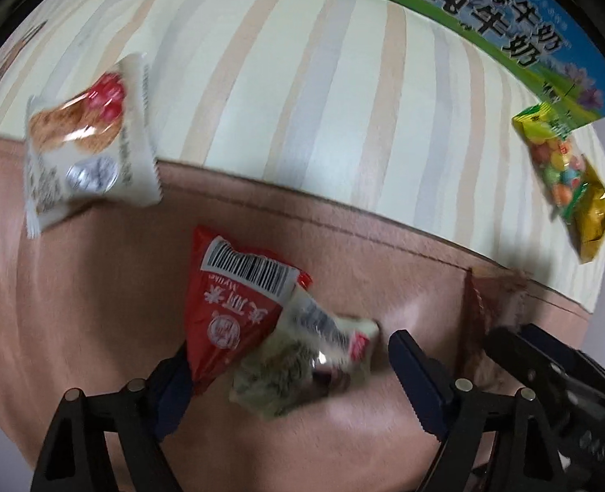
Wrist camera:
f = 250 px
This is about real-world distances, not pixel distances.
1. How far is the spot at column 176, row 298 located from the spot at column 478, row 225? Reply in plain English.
In the real scene, the spot at column 176, row 298 and the spot at column 478, row 225 are separated by 136 millimetres, point to point.
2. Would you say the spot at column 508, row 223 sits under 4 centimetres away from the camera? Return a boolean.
false
